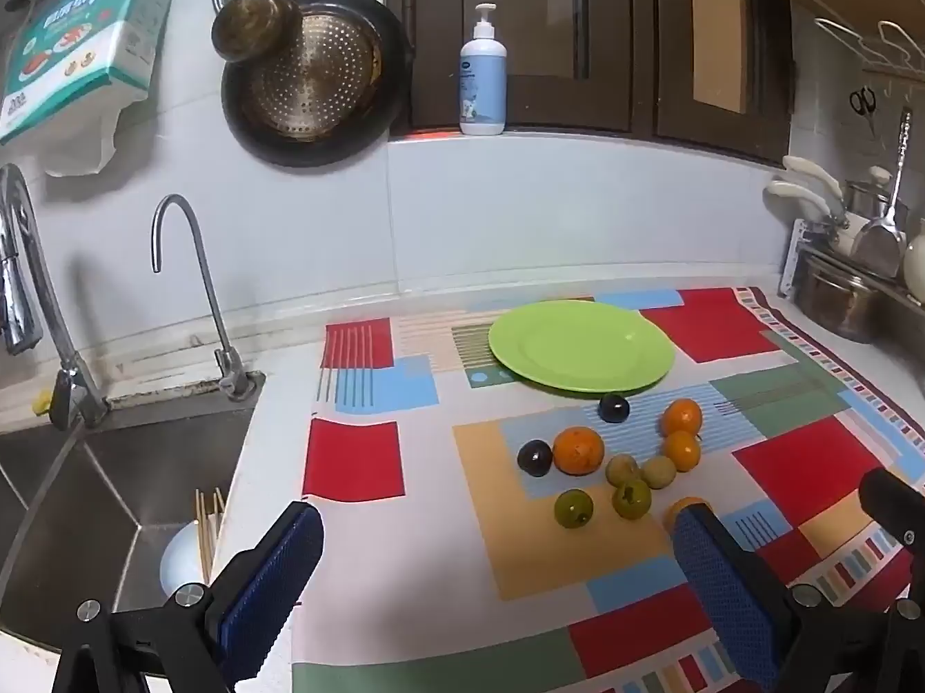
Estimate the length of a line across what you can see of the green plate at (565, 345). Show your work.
True size ≈ 22.0 cm
Opposite edges: (488, 336), (673, 356)
Size in pixels = √((673 − 488)² + (356 − 336)²) = 186 px
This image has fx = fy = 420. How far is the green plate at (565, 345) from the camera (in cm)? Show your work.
Distance = focal length × true size ÷ size in pixels = 420 × 22.0 ÷ 186 = 49.7 cm
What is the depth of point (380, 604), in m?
0.239
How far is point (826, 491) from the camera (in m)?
0.300
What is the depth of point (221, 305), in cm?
48.8
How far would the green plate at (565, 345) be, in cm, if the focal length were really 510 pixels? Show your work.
Distance = focal length × true size ÷ size in pixels = 510 × 22.0 ÷ 186 = 60.3 cm
